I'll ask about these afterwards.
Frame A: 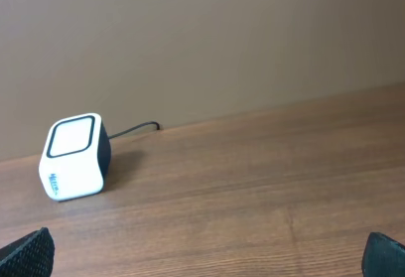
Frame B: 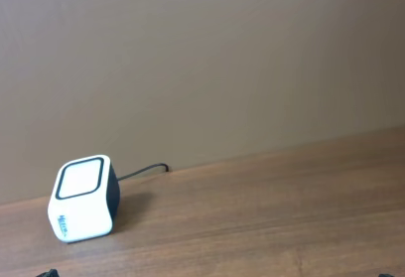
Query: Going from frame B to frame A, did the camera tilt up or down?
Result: down
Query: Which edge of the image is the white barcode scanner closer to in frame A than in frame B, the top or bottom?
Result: top
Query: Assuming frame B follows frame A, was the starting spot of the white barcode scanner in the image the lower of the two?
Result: no
